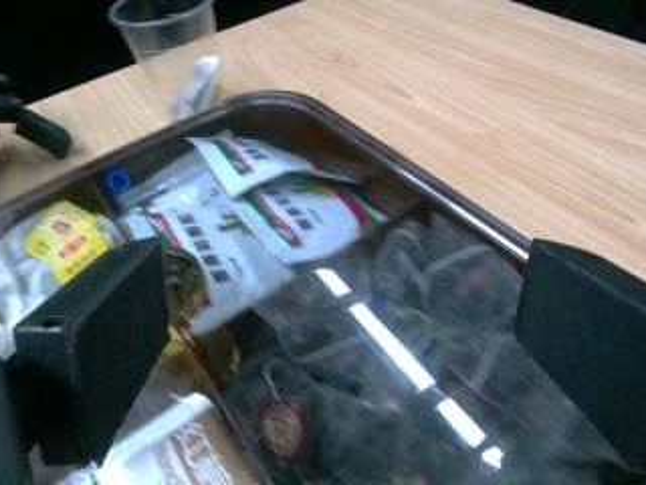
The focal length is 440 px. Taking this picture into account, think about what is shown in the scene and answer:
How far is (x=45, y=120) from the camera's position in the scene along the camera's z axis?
322 mm

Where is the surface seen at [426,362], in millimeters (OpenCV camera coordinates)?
(35, 41, 152)

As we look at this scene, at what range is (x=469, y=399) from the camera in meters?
0.141

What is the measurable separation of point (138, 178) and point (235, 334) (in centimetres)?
12.5

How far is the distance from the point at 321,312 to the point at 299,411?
3.7cm

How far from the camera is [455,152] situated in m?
0.308

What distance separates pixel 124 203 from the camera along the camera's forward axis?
0.238 metres

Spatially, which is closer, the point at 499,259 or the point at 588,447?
the point at 588,447

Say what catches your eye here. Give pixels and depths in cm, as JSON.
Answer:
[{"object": "packets", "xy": [275, 209], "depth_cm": 20.5}]

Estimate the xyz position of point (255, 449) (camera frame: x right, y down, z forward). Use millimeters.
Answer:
(-24, 73, 154)

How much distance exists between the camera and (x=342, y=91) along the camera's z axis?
0.370 metres

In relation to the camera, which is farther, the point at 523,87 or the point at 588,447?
the point at 523,87

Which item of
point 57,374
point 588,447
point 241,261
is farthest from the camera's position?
point 241,261

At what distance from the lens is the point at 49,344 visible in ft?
0.196

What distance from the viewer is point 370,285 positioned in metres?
0.186

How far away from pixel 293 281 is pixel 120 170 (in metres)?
0.127

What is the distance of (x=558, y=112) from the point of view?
33.0 cm

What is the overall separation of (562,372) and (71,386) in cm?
8.5
